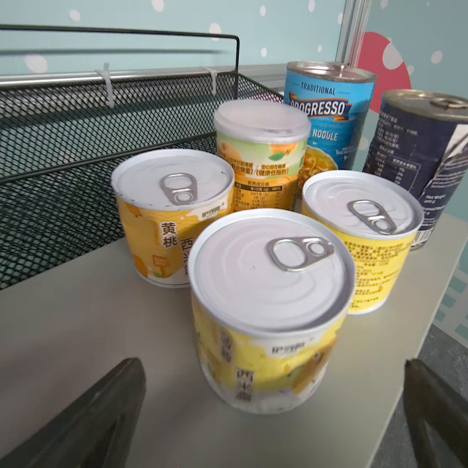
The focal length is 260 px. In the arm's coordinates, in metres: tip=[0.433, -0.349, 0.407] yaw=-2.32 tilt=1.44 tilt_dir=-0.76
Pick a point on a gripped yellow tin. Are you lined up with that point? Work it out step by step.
Gripped yellow tin: pixel (368, 210)
Going straight down, the gripper lands at: (261, 432)
Gap right in the picture ≈ 0.060 m
Gap up in the picture ≈ 0.088 m
Picture right, in the arm's axes = (cos(yaw), sin(yaw)) = (cos(-2.32), sin(-2.32)) = (-0.681, -0.732)
Picture up, in the arm's axes = (-sin(yaw), cos(yaw)) = (0.732, -0.681)
Move = gap right × picture right + gap up × picture up = 0.060 × (-0.681, -0.732) + 0.088 × (0.732, -0.681) = (0.024, -0.104) m
Goal = tip + move = (0.433, -0.349) + (0.024, -0.104) = (0.457, -0.453) m
Distance to move = √(0.024² + (-0.104)²) = 0.107 m
Lined up (within 0.02 m)? 0.107 ≥ 0.02, so no
